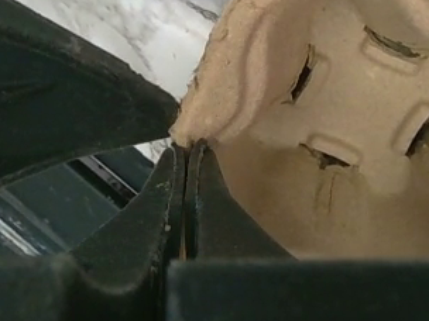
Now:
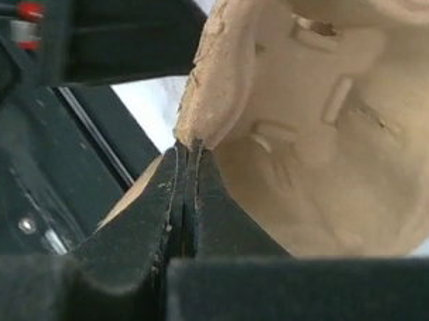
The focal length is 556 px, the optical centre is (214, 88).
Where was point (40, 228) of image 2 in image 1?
out of view
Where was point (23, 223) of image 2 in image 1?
out of view
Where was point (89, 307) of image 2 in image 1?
on the gripper
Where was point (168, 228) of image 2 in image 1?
on the gripper
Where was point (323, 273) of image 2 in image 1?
on the gripper
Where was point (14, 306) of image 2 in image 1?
on the gripper
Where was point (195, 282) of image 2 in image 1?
on the gripper
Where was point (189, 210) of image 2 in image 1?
on the gripper
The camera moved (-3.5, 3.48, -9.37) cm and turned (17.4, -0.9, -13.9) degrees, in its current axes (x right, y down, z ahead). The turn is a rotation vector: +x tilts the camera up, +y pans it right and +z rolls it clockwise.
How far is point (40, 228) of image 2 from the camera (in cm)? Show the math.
Match in image 1: out of view, so can't triangulate
Estimated depth ~ 38.6 cm
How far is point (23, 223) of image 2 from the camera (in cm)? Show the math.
Match in image 1: out of view, so can't triangulate
Estimated depth ~ 38.9 cm
